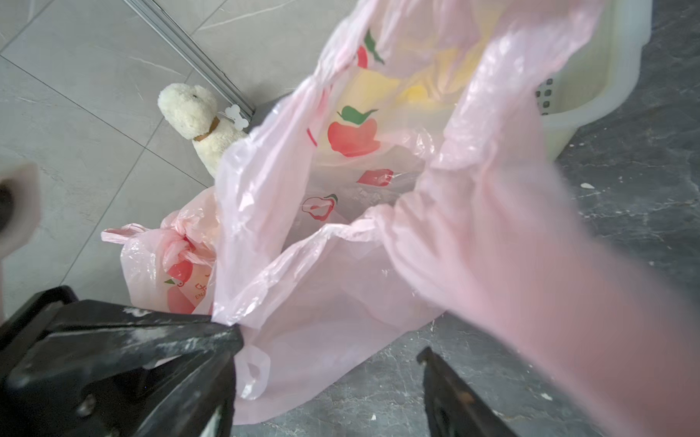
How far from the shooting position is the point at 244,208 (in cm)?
10.0

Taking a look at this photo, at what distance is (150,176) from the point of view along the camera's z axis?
0.61 m

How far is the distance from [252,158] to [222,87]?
32.06 inches

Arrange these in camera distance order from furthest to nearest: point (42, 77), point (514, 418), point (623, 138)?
point (42, 77) → point (623, 138) → point (514, 418)

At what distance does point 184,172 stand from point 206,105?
237mm

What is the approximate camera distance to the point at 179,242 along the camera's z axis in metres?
0.35

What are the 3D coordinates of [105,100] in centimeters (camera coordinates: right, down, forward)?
(-54.9, -24.8, 53.9)

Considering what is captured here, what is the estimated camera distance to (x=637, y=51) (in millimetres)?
182

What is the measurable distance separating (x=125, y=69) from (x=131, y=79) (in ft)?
0.07

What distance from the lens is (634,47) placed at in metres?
0.18

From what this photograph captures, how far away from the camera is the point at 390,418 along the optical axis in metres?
0.25

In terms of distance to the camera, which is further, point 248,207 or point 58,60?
point 58,60

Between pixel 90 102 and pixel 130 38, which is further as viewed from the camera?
pixel 130 38

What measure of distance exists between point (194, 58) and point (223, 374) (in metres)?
0.85

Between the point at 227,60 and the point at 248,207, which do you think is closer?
the point at 248,207

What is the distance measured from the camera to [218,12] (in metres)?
0.58

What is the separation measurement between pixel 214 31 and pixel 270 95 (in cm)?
19.1

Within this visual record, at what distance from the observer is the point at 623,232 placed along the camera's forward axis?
0.756 ft

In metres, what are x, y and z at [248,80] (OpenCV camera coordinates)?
(-0.296, -0.374, 0.727)

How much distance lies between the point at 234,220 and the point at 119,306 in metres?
0.08

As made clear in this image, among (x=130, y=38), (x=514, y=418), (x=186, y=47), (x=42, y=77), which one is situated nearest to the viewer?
(x=514, y=418)

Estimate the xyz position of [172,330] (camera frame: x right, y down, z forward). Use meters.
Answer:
(-0.080, 0.047, 0.111)

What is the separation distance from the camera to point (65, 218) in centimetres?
48.8
